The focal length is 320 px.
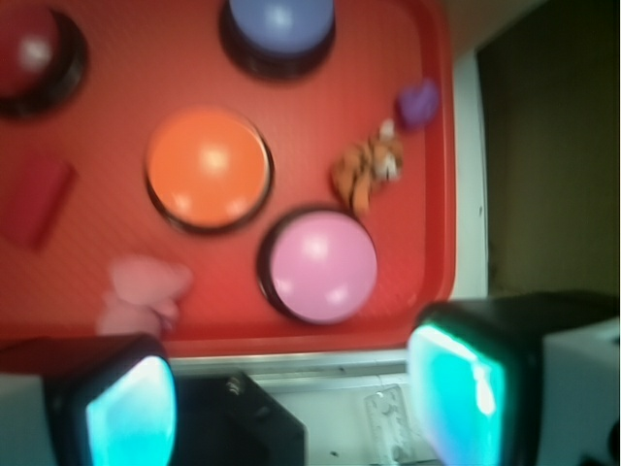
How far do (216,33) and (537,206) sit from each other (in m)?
0.276

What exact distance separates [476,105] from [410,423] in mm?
269

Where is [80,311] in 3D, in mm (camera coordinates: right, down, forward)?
(-148, 50, 212)

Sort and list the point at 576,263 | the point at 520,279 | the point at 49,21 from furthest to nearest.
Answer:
1. the point at 520,279
2. the point at 576,263
3. the point at 49,21

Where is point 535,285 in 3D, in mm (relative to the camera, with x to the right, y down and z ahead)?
(192, 38, 244)

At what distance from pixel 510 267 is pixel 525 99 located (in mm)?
136

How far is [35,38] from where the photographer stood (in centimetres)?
17.6

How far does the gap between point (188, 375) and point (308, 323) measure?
3.50 inches

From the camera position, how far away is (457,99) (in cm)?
25.9

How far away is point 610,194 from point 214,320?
277 millimetres

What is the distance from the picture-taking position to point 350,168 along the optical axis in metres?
0.205

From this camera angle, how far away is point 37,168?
0.653 ft

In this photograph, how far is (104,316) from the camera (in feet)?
0.643

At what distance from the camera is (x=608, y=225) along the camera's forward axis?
0.612ft

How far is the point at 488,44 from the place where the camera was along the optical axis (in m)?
0.258

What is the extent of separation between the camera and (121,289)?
192 millimetres

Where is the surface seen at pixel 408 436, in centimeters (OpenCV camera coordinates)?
(9.2, 16.0, 24.8)

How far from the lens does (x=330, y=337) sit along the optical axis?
0.225 meters

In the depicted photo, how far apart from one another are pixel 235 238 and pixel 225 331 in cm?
6.6

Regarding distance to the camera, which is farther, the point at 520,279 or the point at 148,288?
the point at 520,279

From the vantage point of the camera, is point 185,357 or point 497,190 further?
point 497,190

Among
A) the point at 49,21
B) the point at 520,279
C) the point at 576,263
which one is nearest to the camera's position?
the point at 49,21

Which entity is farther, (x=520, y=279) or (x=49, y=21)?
(x=520, y=279)
